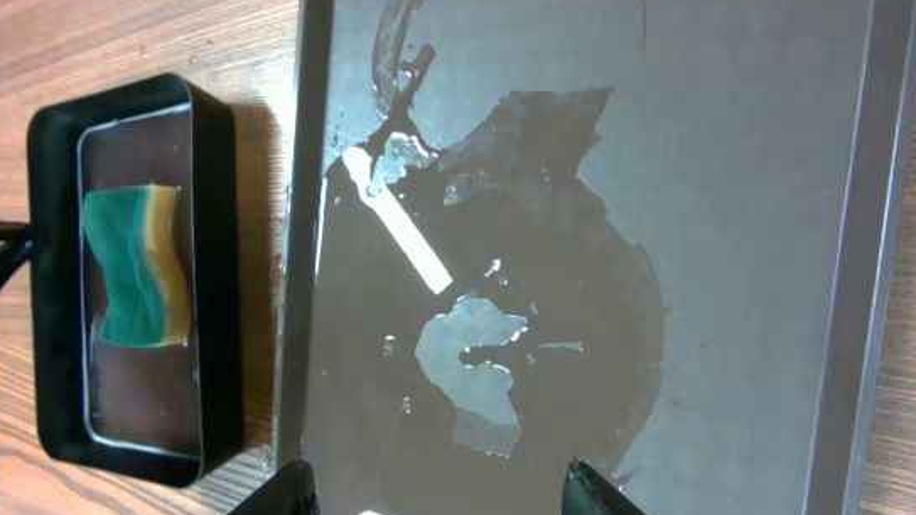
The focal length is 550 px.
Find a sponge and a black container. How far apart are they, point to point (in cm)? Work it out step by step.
Sponge: at (137, 260), depth: about 37.8 cm
Black container: at (216, 272), depth: about 36.1 cm
Offset in the image plane: about 6.3 cm
Depth offset = 37.8 - 36.1 = 1.7 cm
Straight-line distance = sqrt(offset in the image plane^2 + depth offset^2) = sqrt(6.3^2 + 1.7^2) = 6.5 cm
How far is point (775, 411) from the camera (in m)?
0.24
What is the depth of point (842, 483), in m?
0.23
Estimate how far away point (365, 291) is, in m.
0.33
